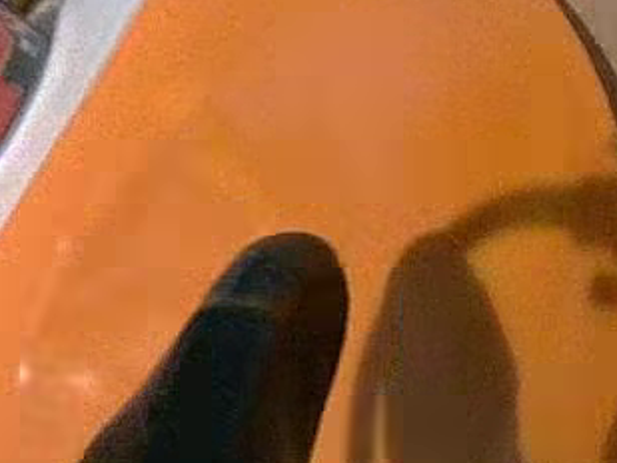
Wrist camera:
Along the camera's viewing axis, the point at 104,242 is 23.0 cm out.
When the point at 174,2 and the point at 460,282 are compared by distance to the camera, the closer is the point at 460,282.
The camera's distance to the point at 528,210 comes out to 10.9 cm.
The camera is separated from the point at 162,12 by 21.8 cm.
Of the point at 556,254 and the point at 182,60, the one sitting further away is the point at 182,60.
